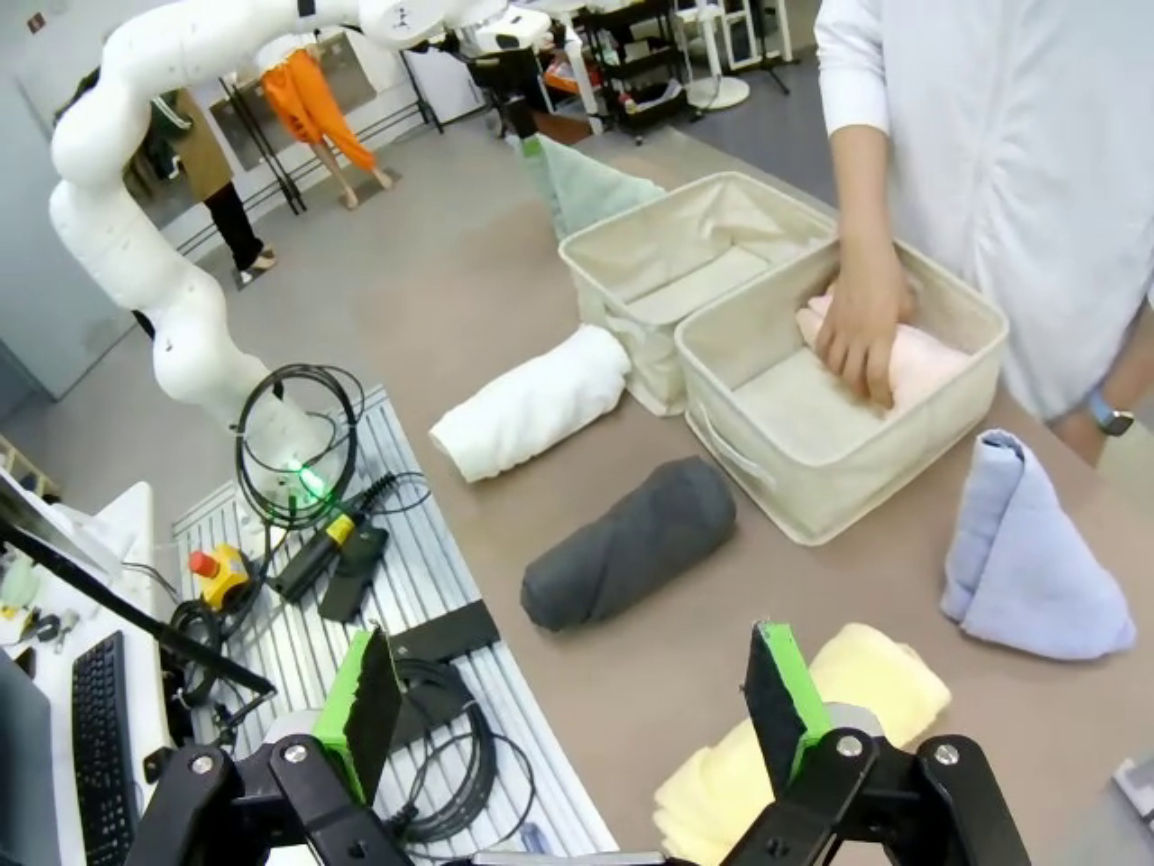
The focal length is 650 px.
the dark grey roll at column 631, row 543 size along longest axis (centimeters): 21.5
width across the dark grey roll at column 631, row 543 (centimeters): 8.5
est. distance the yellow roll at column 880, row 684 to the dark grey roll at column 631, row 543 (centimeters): 24.3
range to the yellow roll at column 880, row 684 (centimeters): 43.7
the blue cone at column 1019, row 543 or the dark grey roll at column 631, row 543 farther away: dark grey roll
